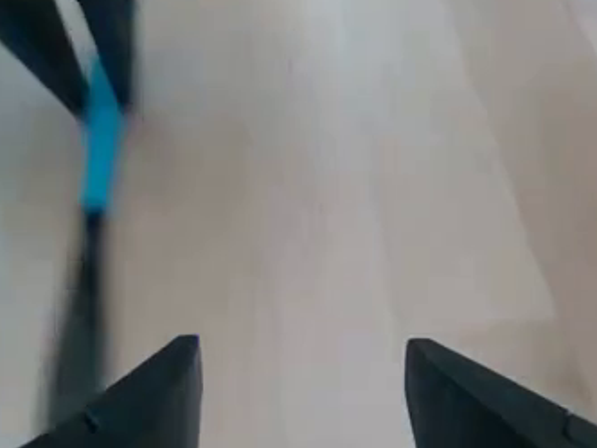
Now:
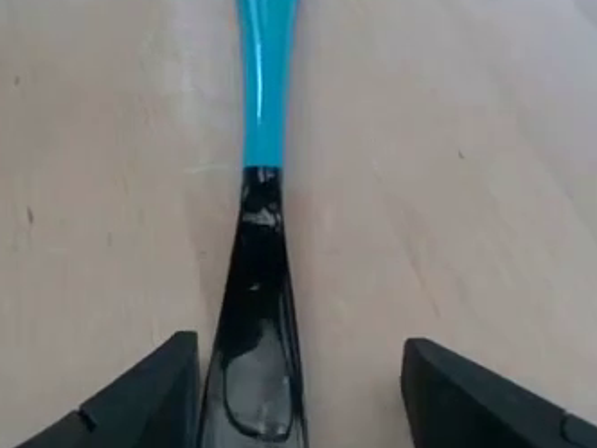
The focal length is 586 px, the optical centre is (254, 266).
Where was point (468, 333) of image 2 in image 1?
[314, 398]
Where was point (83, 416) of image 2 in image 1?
on the gripper
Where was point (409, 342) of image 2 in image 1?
on the gripper
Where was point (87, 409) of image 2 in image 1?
on the gripper
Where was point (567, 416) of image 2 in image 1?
on the gripper
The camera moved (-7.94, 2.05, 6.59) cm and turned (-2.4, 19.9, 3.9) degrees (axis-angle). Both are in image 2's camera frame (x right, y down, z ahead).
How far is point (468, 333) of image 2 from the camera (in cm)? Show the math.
Same point in image 1: (314, 398)
Lens distortion: small
Corrected for the turn = (314, 398) rotated by (2.4, -19.9, -3.9) degrees = (116, 378)
Parallax in x = 116 - 468 = -352 px
Pixels from centre = 116 - 254 = -138 px
Depth = (focal length · move right - pixels from centre · move ahead) / parallax = (586 · (-7.94) - (-138) · 6.59) / (-352) = (-4652.84 - (-909.42)) / (-352) = -3743.42 / (-352) = 10.6 cm
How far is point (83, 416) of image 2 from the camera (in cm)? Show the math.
Same point in image 1: it moves with the camera, so can't triangulate
Depth ≈ 7.2 cm
